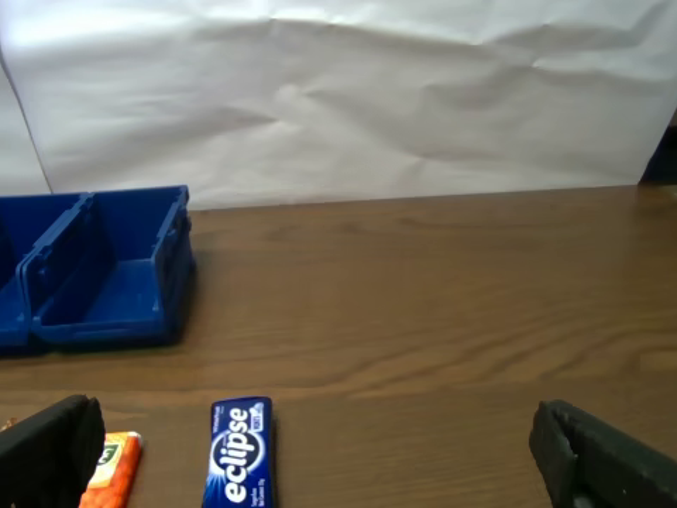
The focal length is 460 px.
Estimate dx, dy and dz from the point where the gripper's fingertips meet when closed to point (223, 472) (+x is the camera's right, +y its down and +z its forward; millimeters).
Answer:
(-59, 87, 148)

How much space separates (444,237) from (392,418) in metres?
0.275

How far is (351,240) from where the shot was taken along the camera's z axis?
1.748 feet

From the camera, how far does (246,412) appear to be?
0.925 ft

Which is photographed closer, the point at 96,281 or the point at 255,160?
the point at 96,281

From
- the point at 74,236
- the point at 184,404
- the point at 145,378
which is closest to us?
the point at 184,404

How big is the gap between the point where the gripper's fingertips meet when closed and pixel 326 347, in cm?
27.5

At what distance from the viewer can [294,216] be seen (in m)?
0.588

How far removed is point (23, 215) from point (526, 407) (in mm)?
485

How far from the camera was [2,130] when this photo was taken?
521mm

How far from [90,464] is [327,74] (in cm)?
51.8

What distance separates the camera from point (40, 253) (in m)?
0.346

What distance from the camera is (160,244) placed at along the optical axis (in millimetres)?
356

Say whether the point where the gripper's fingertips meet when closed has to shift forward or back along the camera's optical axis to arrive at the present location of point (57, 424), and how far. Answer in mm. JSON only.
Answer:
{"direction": "back", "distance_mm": 21}

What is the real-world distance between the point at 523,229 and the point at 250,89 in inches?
14.25

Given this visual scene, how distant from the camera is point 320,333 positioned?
38.5cm

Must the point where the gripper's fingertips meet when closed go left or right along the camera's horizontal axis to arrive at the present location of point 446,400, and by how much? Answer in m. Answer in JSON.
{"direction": "right", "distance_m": 0.078}

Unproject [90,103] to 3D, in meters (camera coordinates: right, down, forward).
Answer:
(-0.285, -0.173, 0.520)

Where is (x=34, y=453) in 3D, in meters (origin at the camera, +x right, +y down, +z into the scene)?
(-0.049, 0.032, 0.072)

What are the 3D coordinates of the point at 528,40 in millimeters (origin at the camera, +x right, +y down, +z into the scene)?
(222, -250, 549)

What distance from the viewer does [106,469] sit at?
0.255 metres

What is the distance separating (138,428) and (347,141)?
410mm

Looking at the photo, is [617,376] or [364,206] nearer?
[617,376]

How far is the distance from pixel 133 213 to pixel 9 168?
0.217m

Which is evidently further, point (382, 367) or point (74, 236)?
point (74, 236)

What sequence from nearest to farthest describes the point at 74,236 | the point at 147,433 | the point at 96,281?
1. the point at 147,433
2. the point at 74,236
3. the point at 96,281

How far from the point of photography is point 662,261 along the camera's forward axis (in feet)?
1.602
